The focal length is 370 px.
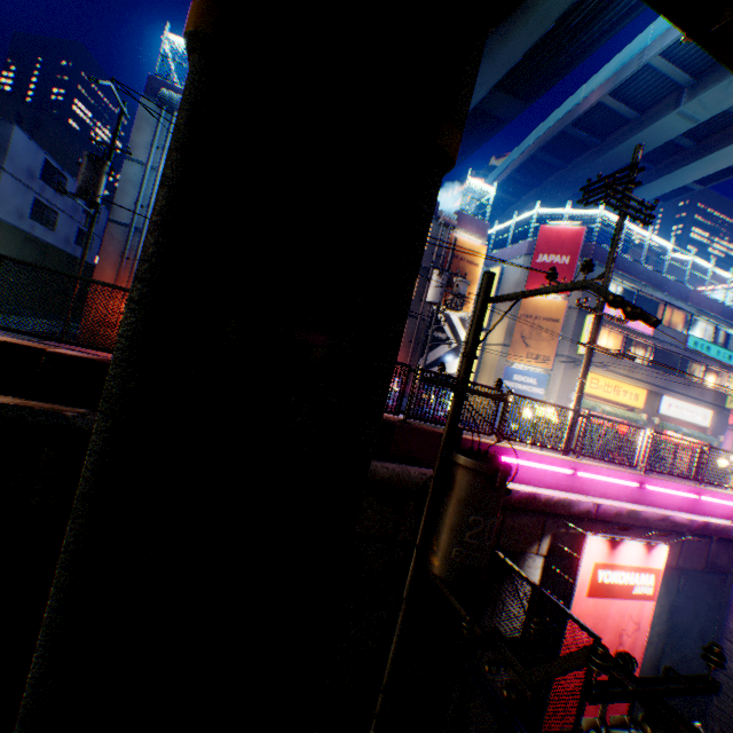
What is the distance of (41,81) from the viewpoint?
65.1 m

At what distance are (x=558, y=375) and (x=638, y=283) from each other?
8.45 m

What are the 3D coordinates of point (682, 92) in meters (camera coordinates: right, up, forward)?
(20.25, 17.60, 23.52)

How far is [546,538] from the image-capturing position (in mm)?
8453

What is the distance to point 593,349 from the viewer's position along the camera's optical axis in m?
10.6

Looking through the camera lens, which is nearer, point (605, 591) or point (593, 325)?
point (605, 591)

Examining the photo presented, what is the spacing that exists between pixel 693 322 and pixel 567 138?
58.2 feet

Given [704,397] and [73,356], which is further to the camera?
[704,397]

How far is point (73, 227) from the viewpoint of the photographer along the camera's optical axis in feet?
109

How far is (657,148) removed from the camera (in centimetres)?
2895

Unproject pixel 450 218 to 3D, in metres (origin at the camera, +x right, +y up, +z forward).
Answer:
(4.98, 8.78, 21.70)

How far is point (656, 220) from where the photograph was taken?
260 feet

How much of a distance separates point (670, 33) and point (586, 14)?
4.82 meters

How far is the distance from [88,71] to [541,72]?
3271 inches

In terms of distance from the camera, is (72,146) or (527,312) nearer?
(527,312)

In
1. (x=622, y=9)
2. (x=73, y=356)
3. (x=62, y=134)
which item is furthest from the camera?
(x=62, y=134)

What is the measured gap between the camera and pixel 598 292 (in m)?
4.09

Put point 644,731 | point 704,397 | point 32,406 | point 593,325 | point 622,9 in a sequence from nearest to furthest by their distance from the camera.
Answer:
point 644,731 < point 32,406 < point 593,325 < point 622,9 < point 704,397

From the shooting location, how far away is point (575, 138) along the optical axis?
97.7ft

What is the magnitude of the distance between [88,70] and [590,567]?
10122 centimetres

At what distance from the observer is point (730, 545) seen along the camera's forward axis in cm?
1059

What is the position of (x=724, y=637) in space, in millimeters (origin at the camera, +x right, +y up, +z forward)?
(8926, -6755, 9141)

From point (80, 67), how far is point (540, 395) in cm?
9595
